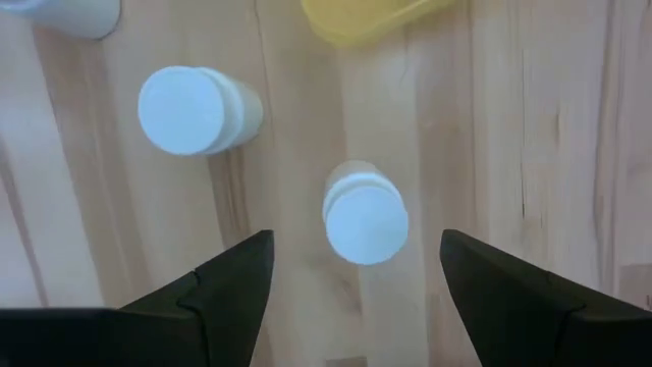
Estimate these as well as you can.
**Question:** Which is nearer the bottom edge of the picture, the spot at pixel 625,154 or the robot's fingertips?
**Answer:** the robot's fingertips

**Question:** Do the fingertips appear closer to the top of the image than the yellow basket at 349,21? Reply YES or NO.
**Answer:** NO

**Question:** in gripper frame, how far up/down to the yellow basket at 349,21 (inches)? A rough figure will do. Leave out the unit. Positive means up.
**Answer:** 3

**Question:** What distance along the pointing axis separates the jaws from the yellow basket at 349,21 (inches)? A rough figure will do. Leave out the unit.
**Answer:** 5

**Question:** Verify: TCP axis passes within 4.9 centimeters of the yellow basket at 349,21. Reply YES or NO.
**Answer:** NO

